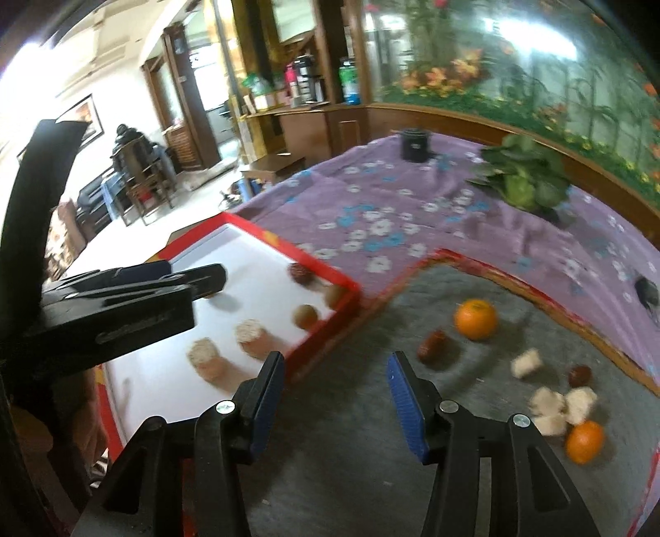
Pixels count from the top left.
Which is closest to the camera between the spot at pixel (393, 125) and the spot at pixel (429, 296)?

The spot at pixel (429, 296).

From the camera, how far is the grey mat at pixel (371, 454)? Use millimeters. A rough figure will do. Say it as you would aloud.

One hundred forty millimetres.

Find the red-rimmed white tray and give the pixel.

(330, 272)

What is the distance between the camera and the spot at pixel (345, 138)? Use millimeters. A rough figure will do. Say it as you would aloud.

One thousand three hundred eleven millimetres.

